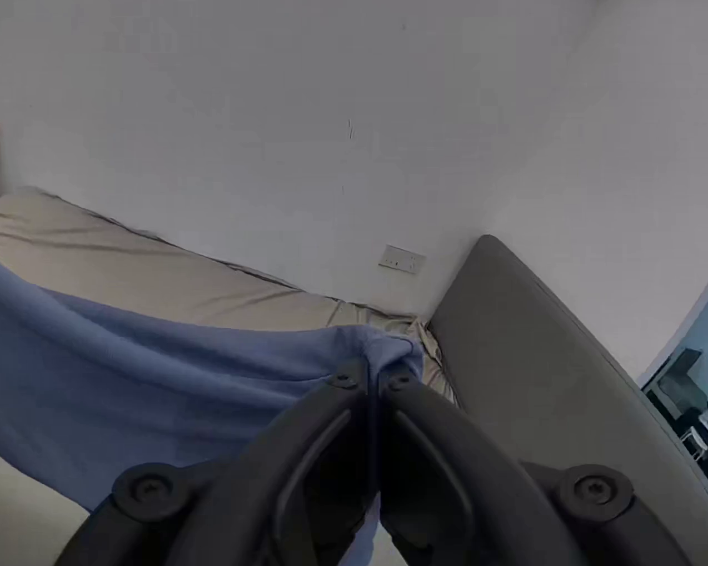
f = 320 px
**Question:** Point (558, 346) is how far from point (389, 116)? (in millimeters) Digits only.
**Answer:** 858

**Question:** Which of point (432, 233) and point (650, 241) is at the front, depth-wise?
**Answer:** point (650, 241)

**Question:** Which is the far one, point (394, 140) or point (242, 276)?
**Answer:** point (242, 276)

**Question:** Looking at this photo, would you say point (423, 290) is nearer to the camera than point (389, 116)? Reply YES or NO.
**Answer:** NO

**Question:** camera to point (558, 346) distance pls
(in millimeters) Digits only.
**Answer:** 711

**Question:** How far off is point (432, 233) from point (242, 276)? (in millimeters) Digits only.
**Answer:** 747

